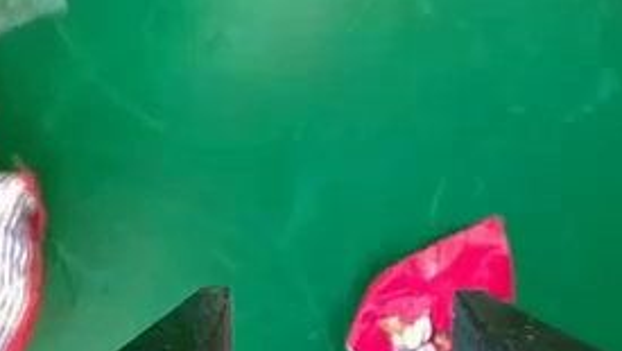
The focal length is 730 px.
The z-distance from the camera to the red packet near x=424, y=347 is 9.5 inches.
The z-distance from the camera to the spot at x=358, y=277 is 9.8 inches.
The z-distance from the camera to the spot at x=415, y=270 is 9.6 inches.
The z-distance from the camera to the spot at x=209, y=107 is 8.9 inches.
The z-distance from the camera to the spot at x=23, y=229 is 7.8 inches.
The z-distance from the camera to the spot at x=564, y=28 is 9.8 inches.
